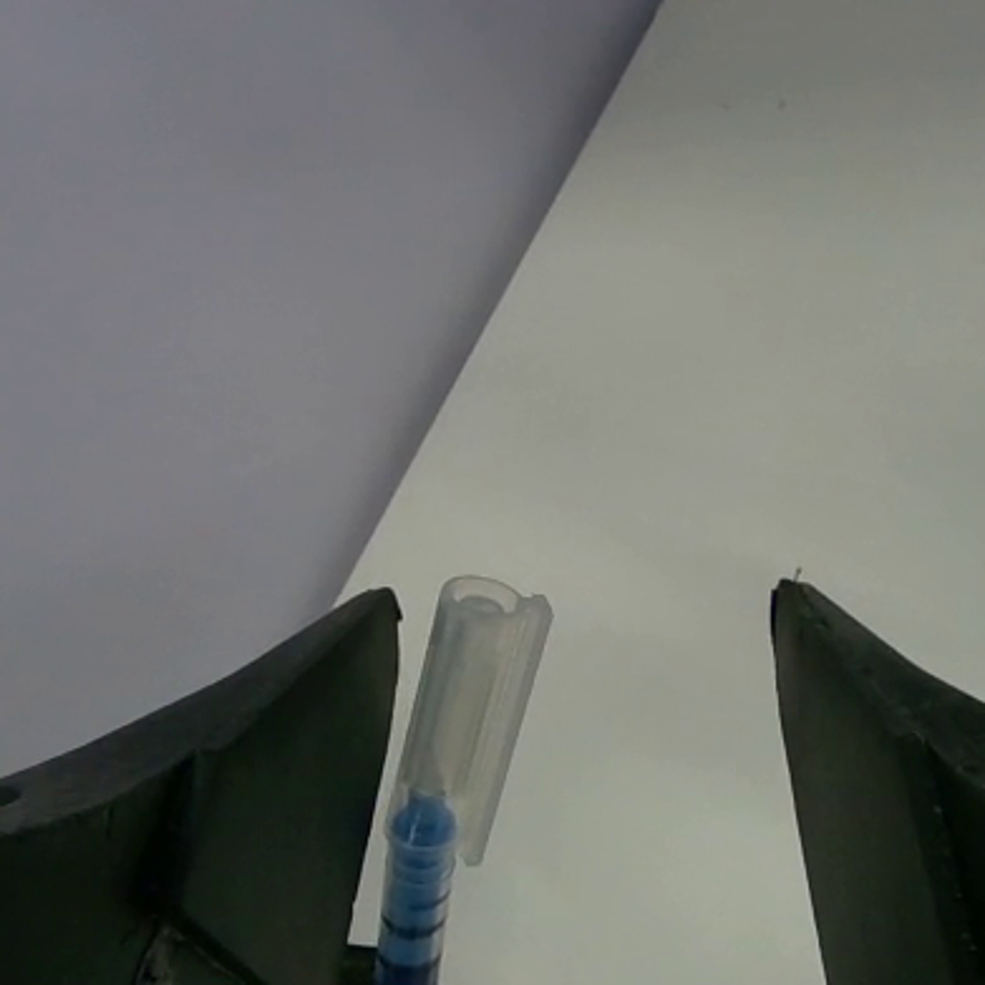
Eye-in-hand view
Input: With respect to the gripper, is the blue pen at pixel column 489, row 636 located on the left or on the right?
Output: left
